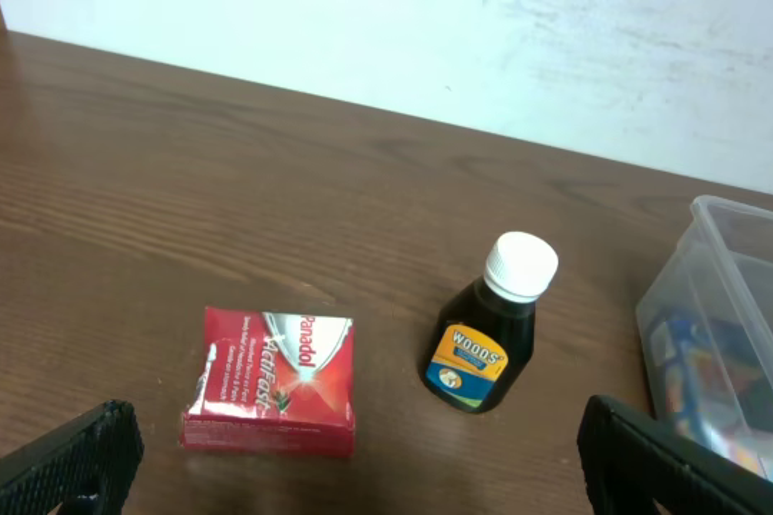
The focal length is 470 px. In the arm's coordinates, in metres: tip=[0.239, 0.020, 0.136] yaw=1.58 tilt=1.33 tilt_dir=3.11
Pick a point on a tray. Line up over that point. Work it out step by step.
Tray: pixel (699, 336)
Spot straight below the gripper: below the image
Error right in the image ≈ 0.231 m
Error up in the image ≈ 0.132 m
Image right, in the arm's axes = (cos(yaw), sin(yaw)) = (cos(1.58), sin(1.58)) = (-0.009, 1.000)
Image up, in the arm's axes = (-sin(yaw), cos(yaw)) = (-1.000, -0.009)
Move = error right * image right + error up * image up = 0.231 * (-0.009, 1.000) + 0.132 * (-1.000, -0.009) = (-0.134, 0.230) m
Goal = tip + move = (0.239, 0.020) + (-0.134, 0.230) = (0.105, 0.250) m
Length of the move = sqrt((-0.134)^2 + 0.230^2) = 0.266 m
Lined up to begin with (within 0.02 m)? 0.266 >= 0.02, so no
